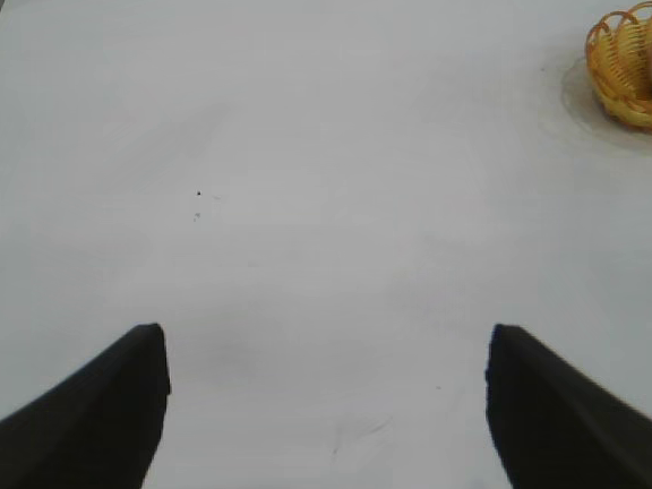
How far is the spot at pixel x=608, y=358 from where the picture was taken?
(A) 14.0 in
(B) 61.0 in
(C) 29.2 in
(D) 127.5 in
A

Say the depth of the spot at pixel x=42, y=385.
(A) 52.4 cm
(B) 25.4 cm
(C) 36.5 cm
C

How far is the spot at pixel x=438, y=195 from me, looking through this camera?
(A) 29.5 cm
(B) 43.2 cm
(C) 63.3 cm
B

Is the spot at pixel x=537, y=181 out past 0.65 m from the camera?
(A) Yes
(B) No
B

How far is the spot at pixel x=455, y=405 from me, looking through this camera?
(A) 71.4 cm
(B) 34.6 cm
B

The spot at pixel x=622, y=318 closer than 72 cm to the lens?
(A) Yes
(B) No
A

